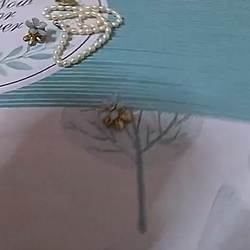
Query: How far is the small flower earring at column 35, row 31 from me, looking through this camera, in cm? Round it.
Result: 24 cm
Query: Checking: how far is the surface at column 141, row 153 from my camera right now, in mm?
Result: 192 mm
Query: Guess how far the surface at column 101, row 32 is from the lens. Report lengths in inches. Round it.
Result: 10 in
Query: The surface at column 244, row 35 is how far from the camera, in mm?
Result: 271 mm
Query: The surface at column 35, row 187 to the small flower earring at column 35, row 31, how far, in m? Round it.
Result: 0.14 m
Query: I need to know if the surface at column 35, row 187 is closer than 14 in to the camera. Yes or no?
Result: yes
